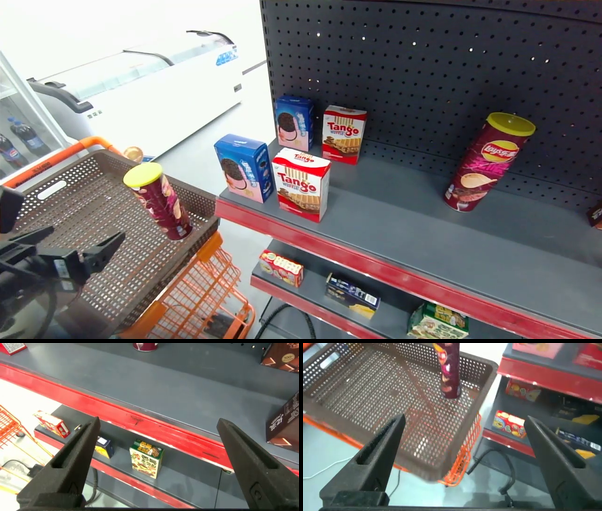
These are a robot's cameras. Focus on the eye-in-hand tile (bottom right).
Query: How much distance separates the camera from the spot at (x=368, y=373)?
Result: 49.4 cm
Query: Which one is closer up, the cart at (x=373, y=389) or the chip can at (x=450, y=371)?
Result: The chip can
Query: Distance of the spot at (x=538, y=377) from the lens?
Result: 34.3 cm
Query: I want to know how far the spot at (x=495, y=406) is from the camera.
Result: 72.1 cm
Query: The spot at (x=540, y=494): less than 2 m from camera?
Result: Yes
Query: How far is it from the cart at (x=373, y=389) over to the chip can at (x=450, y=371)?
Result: 26.3 cm
